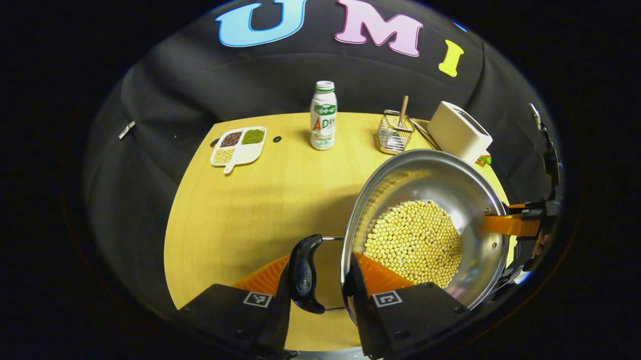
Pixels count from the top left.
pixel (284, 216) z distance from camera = 31.0 cm
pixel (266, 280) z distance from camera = 8.7 cm
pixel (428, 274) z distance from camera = 15.0 cm
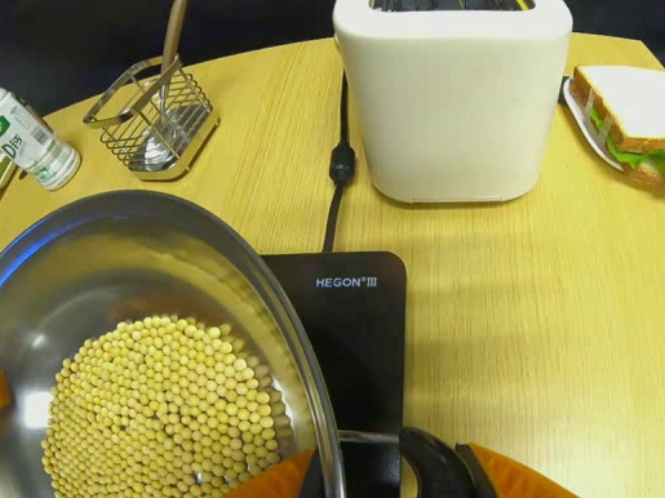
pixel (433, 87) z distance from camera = 18.3 cm
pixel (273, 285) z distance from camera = 13.8 cm
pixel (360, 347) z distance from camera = 20.5 cm
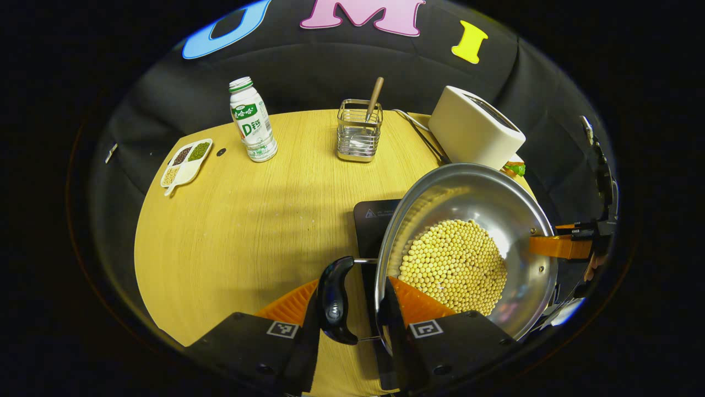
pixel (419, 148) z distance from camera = 37.8 cm
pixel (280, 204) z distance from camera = 27.7 cm
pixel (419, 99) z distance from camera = 46.7 cm
